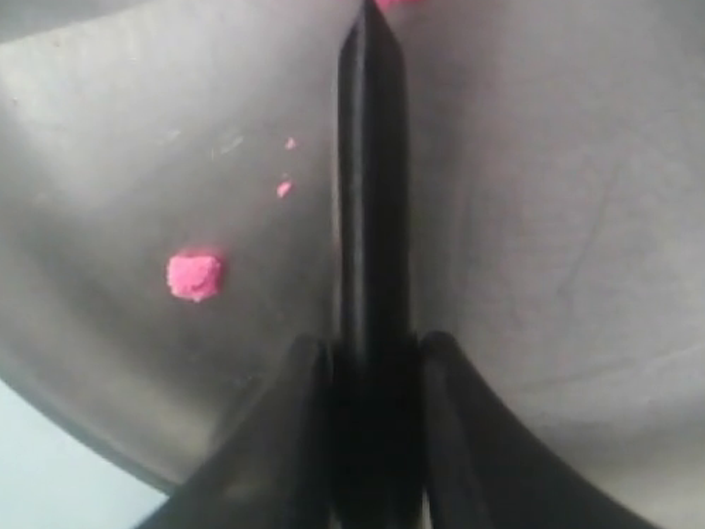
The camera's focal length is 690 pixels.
The range from the camera to pixel (474, 422) is 3.4 in.
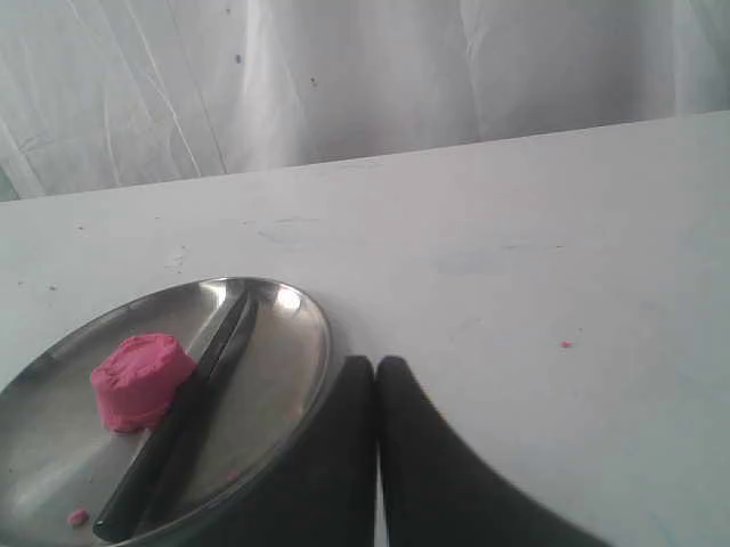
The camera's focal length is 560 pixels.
The range from the camera to pixel (606, 326) is 16.0 in.
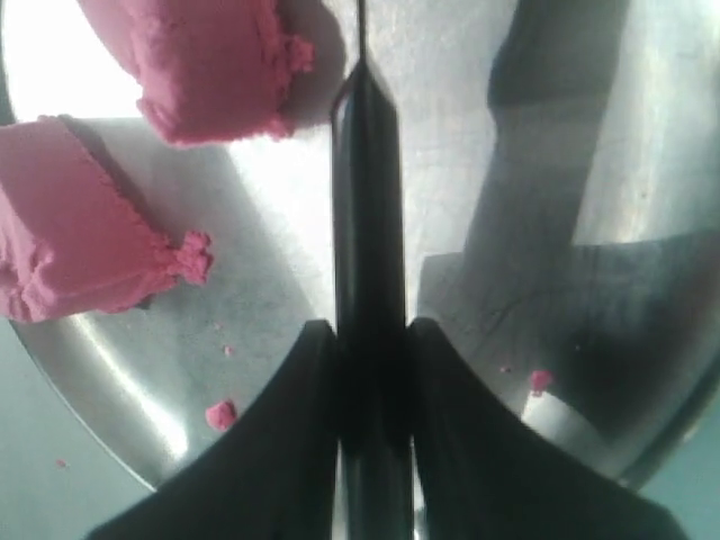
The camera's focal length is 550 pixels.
The range from the camera to pixel (122, 189) is 7.5 in.
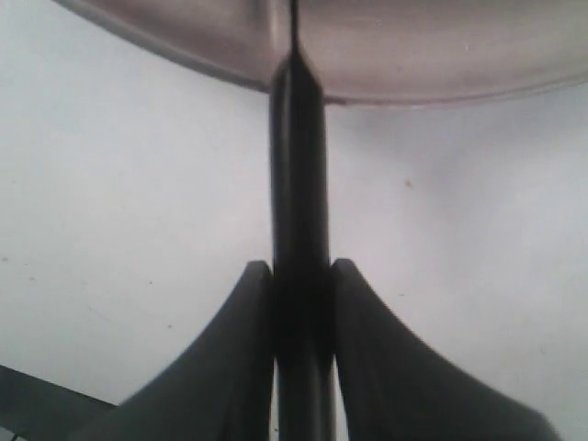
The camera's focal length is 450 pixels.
The range from the camera to pixel (513, 212) is 6.3 in.
